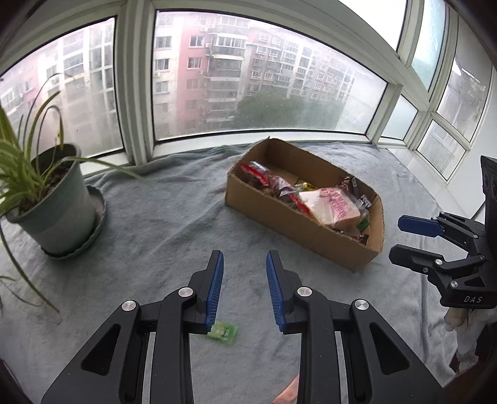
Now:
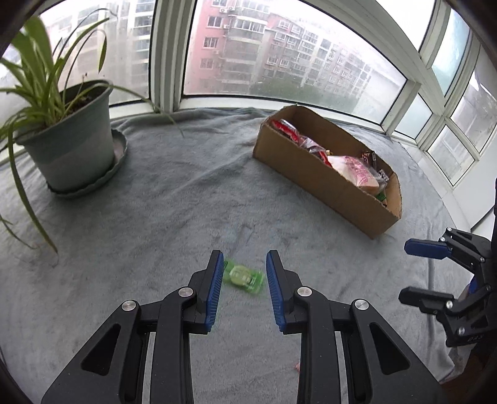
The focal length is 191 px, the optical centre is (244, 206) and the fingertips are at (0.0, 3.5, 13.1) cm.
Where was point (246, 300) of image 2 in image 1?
[222, 350]
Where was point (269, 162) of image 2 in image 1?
[241, 209]
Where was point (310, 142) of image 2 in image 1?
[282, 182]
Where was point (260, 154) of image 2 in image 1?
[231, 202]
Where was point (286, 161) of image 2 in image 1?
[257, 209]
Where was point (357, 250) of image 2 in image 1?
[336, 288]
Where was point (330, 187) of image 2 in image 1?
[303, 230]
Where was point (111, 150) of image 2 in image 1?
[92, 211]
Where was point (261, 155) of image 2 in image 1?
[232, 203]
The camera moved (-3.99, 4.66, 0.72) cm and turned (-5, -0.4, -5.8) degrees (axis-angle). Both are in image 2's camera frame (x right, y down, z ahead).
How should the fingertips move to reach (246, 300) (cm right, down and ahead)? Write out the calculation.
Match in image 1: (222, 350)
Lens distortion: too large to triangulate
Depth by eye: about 17.1 cm
Right of the camera: about 0.2 cm
Down from the camera: about 9.2 cm
Offset = (right, down, depth) - fingertips = (0.2, 9.2, 17.1) - (0.0, 3.5, 13.1) = (0.2, 5.7, 4.0) cm
Would the fingertips close on that exact spot? no
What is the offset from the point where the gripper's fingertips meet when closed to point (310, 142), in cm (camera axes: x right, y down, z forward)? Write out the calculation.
Match in image 1: (282, 182)
Lens distortion: too large to triangulate
Depth by eye: about 28.3 cm
Right of the camera: about 10.7 cm
Down from the camera: about -10.4 cm
Offset = (right, down, depth) - fingertips = (10.7, -10.4, 28.3) - (0.0, 3.5, 13.1) = (10.7, -13.9, 15.2) cm
Would the fingertips close on that exact spot? no
